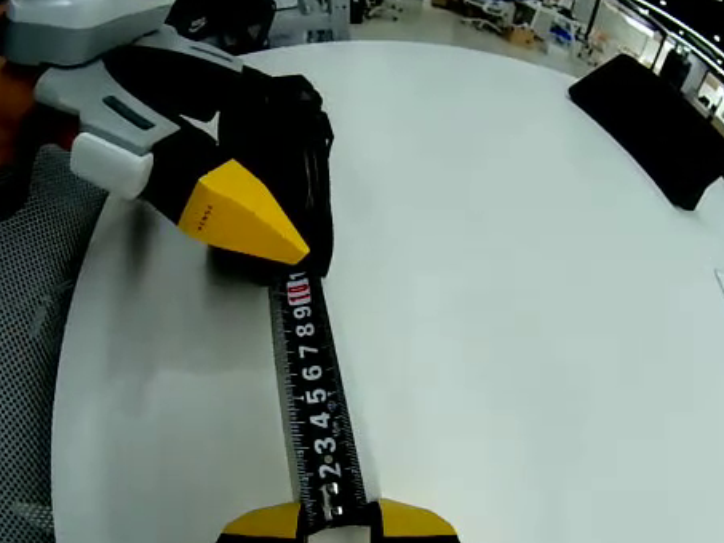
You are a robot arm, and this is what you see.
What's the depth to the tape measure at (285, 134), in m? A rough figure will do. 0.14 m
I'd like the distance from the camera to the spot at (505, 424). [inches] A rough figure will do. 5 in
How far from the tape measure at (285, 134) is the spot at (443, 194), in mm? 103 mm
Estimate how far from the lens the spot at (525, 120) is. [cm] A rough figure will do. 27 cm
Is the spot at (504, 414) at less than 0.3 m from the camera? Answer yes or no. yes
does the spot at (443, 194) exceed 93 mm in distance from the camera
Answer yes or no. yes
